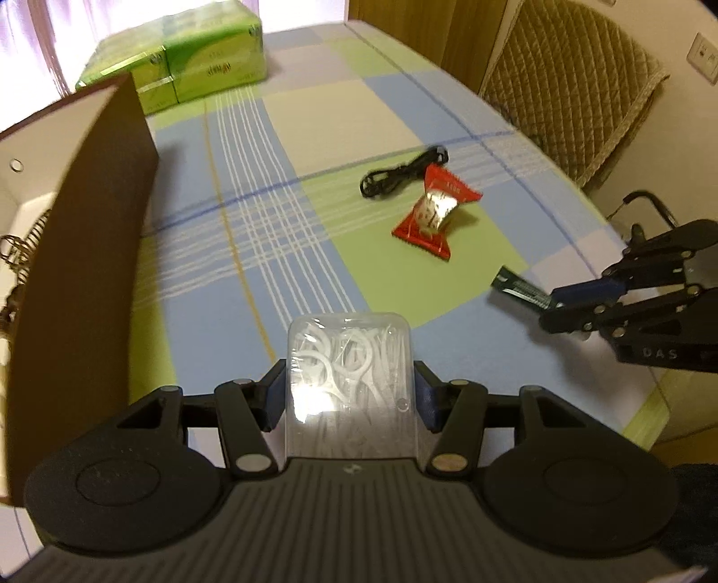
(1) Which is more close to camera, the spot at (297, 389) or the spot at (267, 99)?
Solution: the spot at (297, 389)
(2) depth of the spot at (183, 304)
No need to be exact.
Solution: 23 centimetres
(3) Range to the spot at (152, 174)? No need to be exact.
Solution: 29 centimetres
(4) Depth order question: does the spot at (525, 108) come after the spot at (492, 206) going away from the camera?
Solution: yes
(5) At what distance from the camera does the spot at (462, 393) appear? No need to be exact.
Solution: 9 centimetres
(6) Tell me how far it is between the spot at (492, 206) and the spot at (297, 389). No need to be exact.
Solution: 26 centimetres
